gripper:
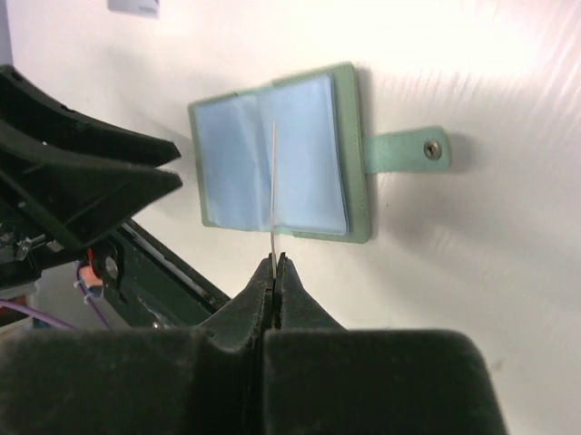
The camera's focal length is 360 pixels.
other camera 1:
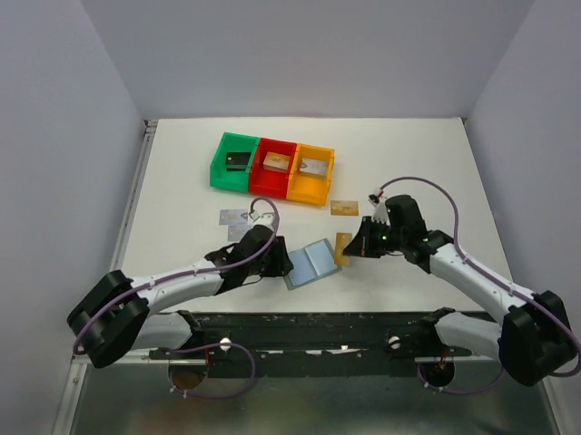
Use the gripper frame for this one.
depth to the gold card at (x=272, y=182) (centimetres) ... 25
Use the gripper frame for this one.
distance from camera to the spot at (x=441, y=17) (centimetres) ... 17
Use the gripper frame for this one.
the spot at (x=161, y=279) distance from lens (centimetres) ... 40
